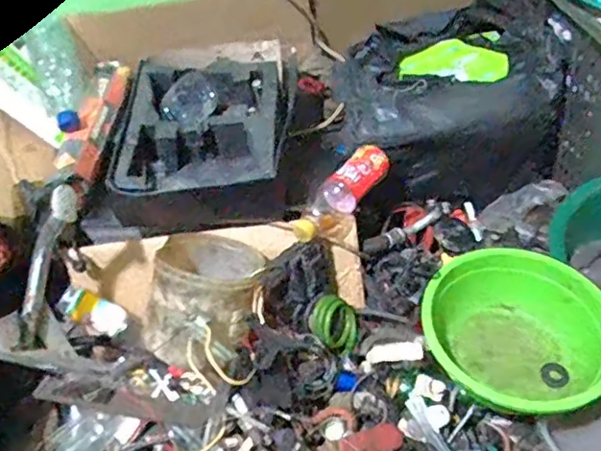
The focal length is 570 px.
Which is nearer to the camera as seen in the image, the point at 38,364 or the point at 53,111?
the point at 38,364

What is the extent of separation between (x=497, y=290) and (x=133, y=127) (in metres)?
0.554

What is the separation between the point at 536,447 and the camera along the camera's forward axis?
711 mm

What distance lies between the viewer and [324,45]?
40.60 inches

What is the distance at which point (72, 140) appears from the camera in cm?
83.4

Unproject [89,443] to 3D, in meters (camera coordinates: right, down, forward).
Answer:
(-0.247, 0.256, 0.671)

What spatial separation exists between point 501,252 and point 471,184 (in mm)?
264

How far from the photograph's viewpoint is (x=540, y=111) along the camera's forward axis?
0.926m

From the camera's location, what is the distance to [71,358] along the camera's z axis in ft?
2.356

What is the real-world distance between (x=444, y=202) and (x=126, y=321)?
0.532m

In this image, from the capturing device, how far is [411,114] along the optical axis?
93.0 centimetres

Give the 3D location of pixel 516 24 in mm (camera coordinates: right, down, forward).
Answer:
(357, -333, 948)

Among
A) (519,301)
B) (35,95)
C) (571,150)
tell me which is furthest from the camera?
(571,150)

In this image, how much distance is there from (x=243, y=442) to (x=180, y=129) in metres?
0.431

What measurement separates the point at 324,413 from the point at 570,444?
0.308m

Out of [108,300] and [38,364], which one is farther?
[108,300]

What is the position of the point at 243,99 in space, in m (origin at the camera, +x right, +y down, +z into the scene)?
(-0.083, -0.184, 0.834)

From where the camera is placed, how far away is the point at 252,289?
711 mm

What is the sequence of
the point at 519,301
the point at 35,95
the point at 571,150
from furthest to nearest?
the point at 571,150
the point at 35,95
the point at 519,301

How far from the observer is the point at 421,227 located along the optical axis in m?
0.900

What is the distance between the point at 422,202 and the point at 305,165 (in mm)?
236

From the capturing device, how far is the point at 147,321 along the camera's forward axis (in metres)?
0.737

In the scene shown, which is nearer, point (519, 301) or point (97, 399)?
point (97, 399)
